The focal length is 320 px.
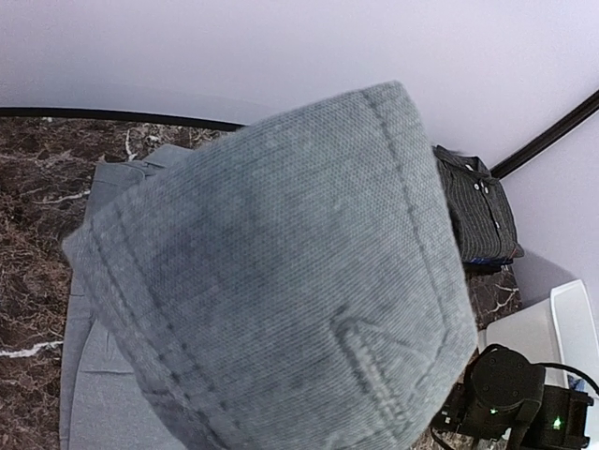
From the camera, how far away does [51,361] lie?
245mm

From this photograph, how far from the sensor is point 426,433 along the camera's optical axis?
1.251 feet

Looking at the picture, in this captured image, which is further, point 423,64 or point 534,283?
point 534,283

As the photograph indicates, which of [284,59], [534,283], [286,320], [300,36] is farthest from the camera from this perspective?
[534,283]

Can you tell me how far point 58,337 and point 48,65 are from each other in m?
0.347

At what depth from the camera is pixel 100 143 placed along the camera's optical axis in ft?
1.209

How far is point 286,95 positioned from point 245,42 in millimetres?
116

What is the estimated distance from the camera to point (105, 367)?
0.871ft

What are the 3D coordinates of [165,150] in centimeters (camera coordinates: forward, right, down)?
(37.4, -15.8, -9.4)

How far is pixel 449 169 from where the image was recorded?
51.4 centimetres

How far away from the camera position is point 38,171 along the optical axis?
0.315 metres

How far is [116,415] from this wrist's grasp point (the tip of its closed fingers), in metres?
0.276

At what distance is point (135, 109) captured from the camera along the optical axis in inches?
16.79

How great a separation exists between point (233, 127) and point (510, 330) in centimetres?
57.0

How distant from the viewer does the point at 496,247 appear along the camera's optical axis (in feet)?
1.603

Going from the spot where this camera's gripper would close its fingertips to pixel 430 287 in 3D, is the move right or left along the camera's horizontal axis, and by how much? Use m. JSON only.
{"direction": "right", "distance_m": 0.026}

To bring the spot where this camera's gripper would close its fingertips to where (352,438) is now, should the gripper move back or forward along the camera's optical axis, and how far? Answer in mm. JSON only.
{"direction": "back", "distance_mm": 37}

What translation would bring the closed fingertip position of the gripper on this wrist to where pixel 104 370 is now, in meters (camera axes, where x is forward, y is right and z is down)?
(0.171, -0.191, 0.092)

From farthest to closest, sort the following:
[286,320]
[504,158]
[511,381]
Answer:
[504,158] → [511,381] → [286,320]

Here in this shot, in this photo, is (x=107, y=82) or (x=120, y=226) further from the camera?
(x=107, y=82)

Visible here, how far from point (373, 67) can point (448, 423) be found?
47.4cm

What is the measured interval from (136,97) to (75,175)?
0.151 metres

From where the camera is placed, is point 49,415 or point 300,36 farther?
point 300,36

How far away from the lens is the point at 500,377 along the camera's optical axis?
21.1 centimetres

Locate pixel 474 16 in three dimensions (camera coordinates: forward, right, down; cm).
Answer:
(34.1, 26.3, -30.1)

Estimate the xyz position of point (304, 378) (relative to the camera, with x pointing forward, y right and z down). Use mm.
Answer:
(54, 2, 28)

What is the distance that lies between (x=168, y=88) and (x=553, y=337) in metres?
0.681
